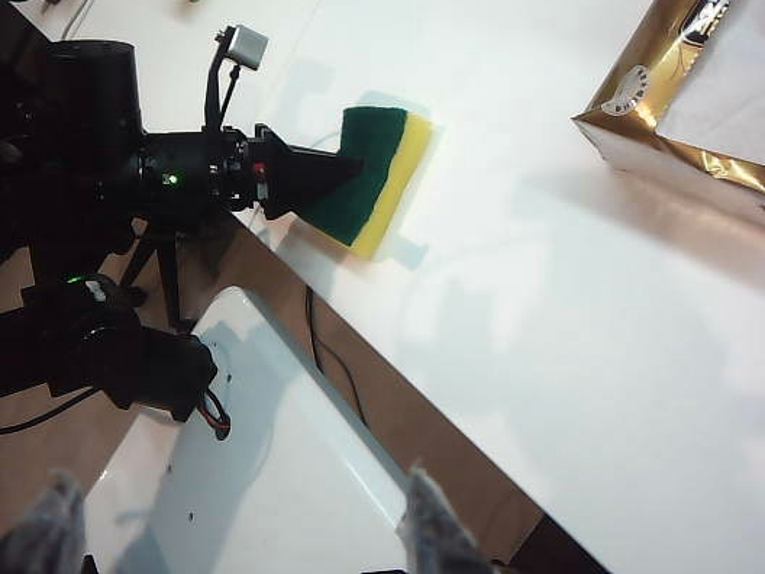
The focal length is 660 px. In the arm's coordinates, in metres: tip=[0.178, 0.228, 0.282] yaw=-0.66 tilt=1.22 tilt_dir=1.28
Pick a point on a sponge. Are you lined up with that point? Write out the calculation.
Sponge: at (373, 176)
Where the gripper would land if it went straight down: (755, 561)
Gap right in the picture ~ -0.170 m
Gap up in the picture ~ 0.248 m
Picture right, in the arm's axes = (cos(yaw), sin(yaw)) = (cos(-0.66), sin(-0.66)) = (0.790, -0.613)
Picture up, in the arm's axes = (-sin(yaw), cos(yaw)) = (0.613, 0.790)
Move = gap right * picture right + gap up * picture up = -0.170 * (0.790, -0.613) + 0.248 * (0.613, 0.790) = (0.018, 0.300) m
New position = tip + move = (0.178, 0.228) + (0.018, 0.300) = (0.196, 0.528) m
Length of the move = sqrt(0.018**2 + 0.300**2) = 0.301 m
Lined up (within 0.02 m)? 0.301 >= 0.02, so no
